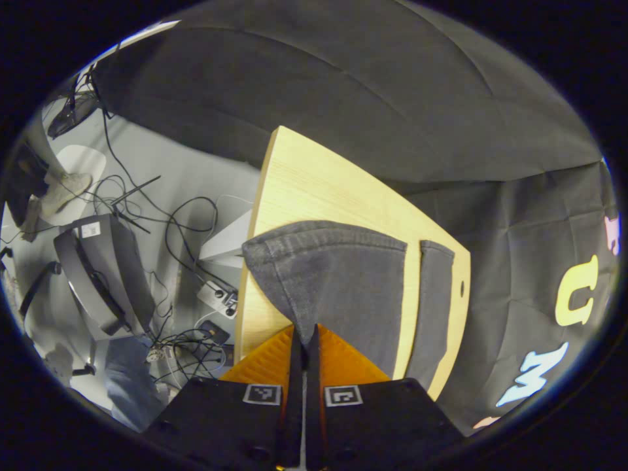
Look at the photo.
### What depth would a depth sensor at the camera report for the point at (x=413, y=170)?
1078 millimetres

### please estimate depth for the point at (x=266, y=142)
935 millimetres

### Which one's further back, the point at (x=303, y=239) or the point at (x=209, y=159)?
the point at (x=209, y=159)

